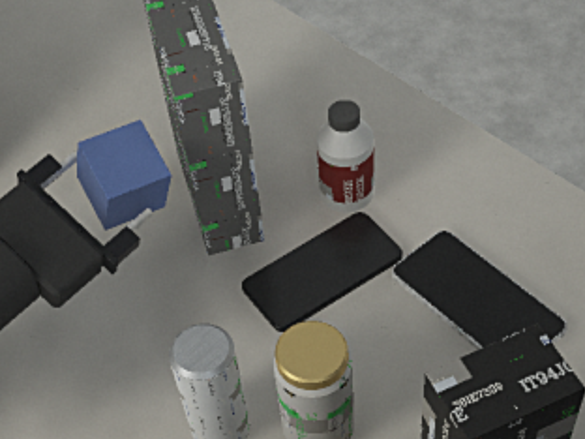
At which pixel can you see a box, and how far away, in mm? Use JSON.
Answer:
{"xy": [497, 424], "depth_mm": 756}

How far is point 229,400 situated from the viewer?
86.6 cm

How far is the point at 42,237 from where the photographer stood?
2.846 ft

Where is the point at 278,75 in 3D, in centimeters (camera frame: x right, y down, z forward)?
(-1.7, -16.2, 122.5)

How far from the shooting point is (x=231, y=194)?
1009 mm

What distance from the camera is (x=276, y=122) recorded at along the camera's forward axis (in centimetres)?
117.9

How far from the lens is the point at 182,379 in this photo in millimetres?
836

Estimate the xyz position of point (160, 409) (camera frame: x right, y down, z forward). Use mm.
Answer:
(-121, 174, 960)

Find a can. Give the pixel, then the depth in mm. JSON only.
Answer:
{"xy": [210, 387], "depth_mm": 838}

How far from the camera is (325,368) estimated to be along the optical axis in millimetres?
827

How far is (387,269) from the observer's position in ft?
3.416

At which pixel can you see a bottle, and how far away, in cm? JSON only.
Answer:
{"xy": [345, 158], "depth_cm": 102.9}

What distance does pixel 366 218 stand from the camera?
107.5cm

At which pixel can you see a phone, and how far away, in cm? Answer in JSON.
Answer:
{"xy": [471, 293], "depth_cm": 100.9}
